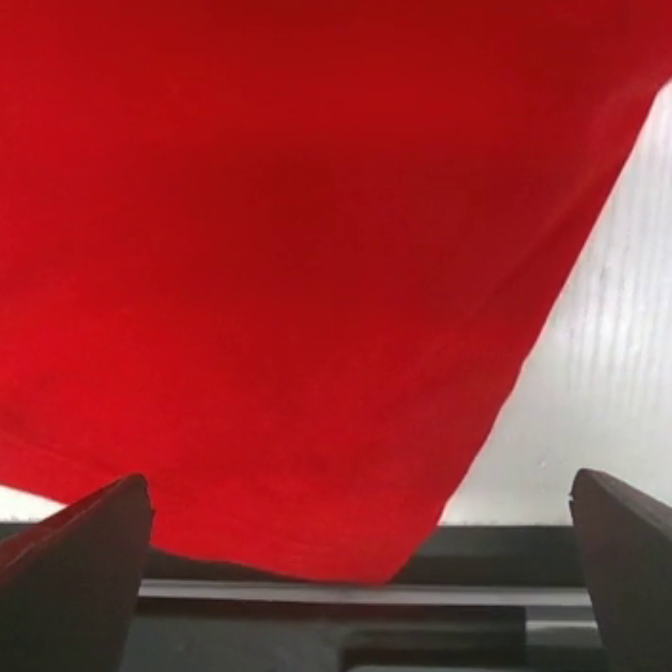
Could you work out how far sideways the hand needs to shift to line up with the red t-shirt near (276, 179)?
22 millimetres left to line up with the red t-shirt near (276, 179).
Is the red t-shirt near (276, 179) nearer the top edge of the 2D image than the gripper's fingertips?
Yes.
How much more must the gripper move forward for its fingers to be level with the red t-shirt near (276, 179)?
Roughly 87 millimetres.
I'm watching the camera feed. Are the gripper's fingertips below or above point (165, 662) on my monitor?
The gripper's fingertips appear above point (165, 662) in the picture.
